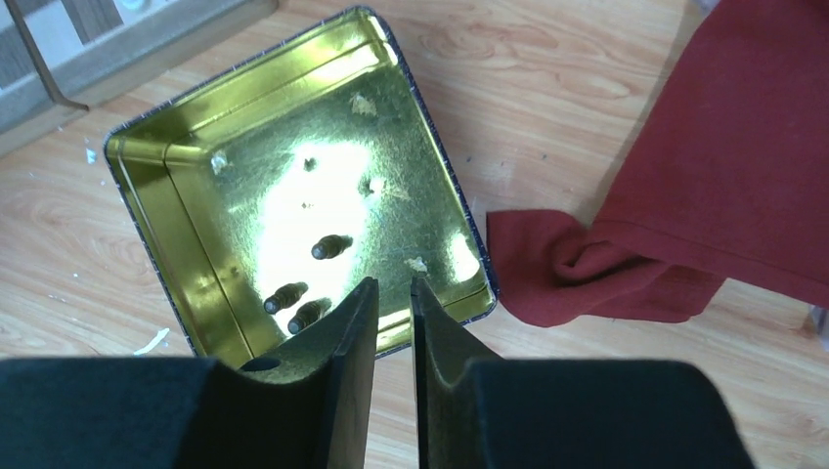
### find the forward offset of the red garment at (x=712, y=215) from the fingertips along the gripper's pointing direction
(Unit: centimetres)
5.2 cm.

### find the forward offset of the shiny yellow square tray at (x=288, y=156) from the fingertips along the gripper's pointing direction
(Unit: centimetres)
12.9 cm.

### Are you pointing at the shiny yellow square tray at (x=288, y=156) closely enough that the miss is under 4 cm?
No.

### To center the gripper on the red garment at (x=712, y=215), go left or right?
Right.

